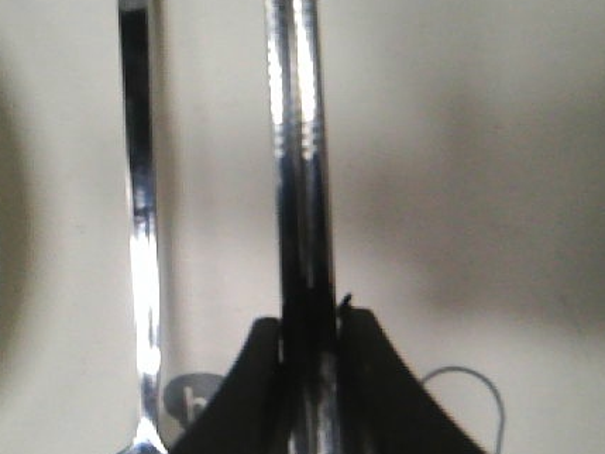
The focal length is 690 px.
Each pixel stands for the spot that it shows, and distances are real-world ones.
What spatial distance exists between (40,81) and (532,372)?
14.5 centimetres

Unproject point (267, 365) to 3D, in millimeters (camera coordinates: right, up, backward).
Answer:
(-5, -19, -96)

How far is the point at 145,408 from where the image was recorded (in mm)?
189

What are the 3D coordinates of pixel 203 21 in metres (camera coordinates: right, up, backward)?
(-0.024, 0.051, -0.168)

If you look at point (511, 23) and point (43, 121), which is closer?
point (511, 23)

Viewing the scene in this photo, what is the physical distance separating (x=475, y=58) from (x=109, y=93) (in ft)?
0.301

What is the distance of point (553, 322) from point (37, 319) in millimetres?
136

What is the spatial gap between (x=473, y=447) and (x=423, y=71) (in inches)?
4.14

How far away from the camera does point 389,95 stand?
6.52 inches

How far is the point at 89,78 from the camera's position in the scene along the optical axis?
17.6 centimetres

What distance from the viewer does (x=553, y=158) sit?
0.163m

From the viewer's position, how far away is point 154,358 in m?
0.190

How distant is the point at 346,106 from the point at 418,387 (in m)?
0.092

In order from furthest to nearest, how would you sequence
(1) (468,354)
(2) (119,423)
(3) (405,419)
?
(2) (119,423) > (1) (468,354) > (3) (405,419)

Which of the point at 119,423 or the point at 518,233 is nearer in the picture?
the point at 518,233

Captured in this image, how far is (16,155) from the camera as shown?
18.4 centimetres

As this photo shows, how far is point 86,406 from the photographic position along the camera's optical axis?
0.199m

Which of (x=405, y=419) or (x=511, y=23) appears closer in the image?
(x=405, y=419)

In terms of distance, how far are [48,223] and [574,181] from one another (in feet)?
0.441

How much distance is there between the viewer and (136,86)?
0.562 ft

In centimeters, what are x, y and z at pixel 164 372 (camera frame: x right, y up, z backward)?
(-3.8, -4.0, -19.3)

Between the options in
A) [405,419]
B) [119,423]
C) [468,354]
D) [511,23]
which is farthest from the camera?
[119,423]

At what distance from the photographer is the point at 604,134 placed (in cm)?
16.0
